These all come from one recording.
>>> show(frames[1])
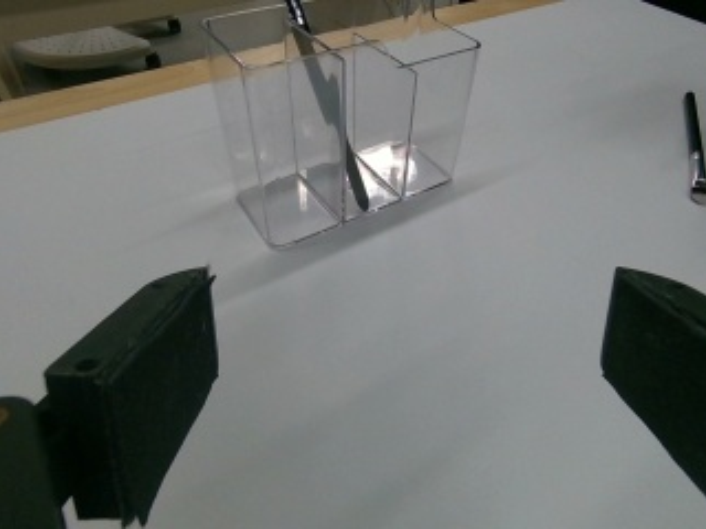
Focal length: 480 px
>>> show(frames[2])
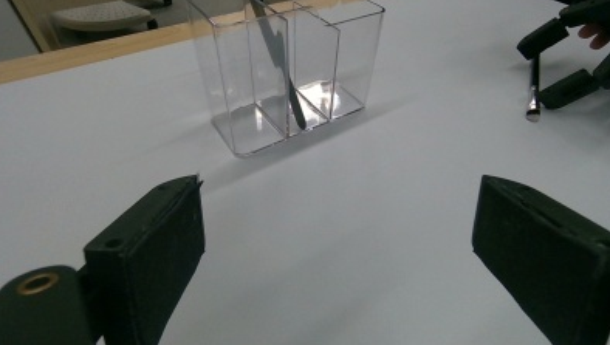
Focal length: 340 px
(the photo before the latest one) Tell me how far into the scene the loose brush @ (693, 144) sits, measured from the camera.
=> 33.3 cm from the camera.
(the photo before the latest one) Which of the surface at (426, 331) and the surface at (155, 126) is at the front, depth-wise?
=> The surface at (426, 331) is the nearer one.
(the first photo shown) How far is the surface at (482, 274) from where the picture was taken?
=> Estimated at 25.1 cm.
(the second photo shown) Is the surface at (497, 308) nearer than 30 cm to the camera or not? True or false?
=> true
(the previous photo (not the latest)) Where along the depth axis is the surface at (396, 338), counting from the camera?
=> 22.3 cm.
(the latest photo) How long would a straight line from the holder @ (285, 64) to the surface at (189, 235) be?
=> Approximately 16.2 cm.
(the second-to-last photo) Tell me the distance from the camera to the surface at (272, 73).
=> It's roughly 19.3 cm from the lens.
